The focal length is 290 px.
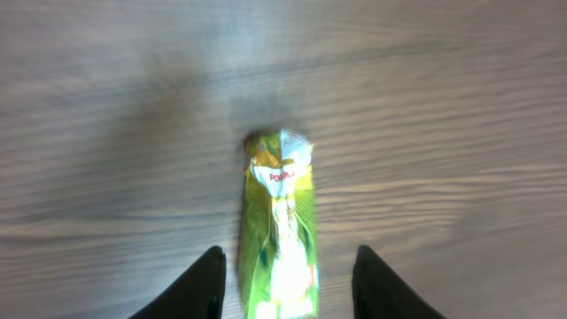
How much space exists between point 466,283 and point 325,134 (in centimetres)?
25.2

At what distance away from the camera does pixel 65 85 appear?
0.543 ft

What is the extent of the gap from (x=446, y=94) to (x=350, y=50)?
9.9 centimetres

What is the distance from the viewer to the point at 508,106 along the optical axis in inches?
10.59

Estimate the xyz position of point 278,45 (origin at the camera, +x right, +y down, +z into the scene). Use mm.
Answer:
(-4, -78, 195)

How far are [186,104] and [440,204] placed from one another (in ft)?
0.805

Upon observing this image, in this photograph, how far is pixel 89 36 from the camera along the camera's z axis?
163 mm

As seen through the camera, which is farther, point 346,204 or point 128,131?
point 346,204

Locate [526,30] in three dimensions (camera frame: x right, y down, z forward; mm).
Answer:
(215, -115, 252)

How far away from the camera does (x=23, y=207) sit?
17.5 cm

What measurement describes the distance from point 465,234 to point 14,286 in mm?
381

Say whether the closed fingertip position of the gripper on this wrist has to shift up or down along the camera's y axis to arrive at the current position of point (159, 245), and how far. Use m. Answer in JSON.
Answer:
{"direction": "down", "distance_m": 0.027}

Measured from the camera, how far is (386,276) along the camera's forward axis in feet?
0.246

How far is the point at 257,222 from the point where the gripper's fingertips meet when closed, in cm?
9.2

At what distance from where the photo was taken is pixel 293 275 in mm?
187

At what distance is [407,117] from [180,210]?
0.193 meters

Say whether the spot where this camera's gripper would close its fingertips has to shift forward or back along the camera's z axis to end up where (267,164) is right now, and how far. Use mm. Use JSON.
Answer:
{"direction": "forward", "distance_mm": 76}

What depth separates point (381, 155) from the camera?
24.2cm

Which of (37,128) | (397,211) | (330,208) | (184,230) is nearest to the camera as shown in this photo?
(37,128)

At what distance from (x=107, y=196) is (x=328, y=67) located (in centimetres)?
17.5

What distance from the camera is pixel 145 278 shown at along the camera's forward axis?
21.0 cm

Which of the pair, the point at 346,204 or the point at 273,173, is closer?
the point at 273,173

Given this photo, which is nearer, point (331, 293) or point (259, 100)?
point (259, 100)

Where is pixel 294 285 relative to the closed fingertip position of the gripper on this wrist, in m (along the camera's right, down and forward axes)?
(0.008, 0.050, 0.095)

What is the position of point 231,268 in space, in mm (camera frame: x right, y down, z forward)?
(-42, 86, 228)

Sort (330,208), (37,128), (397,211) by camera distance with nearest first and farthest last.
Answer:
(37,128), (330,208), (397,211)

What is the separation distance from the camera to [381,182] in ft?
0.817
